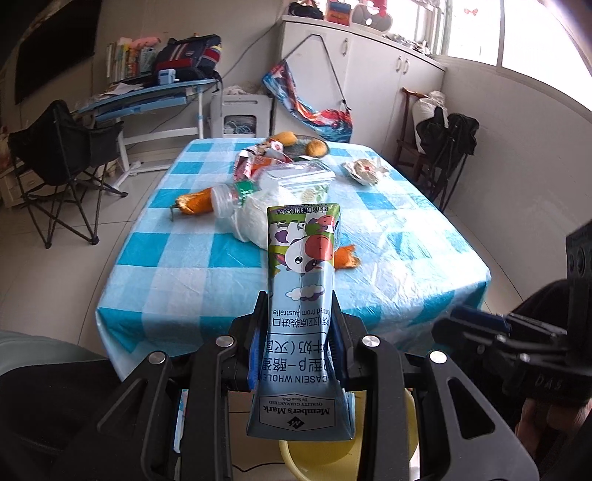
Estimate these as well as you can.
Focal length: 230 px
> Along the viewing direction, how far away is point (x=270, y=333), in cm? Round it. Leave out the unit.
9
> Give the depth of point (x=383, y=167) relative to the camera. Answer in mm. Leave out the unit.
421
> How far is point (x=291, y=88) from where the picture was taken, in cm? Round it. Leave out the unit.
107
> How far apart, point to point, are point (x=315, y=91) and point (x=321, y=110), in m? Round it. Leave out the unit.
0.13
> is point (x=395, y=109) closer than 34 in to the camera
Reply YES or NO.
NO
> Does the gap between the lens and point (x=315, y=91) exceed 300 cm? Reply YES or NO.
NO
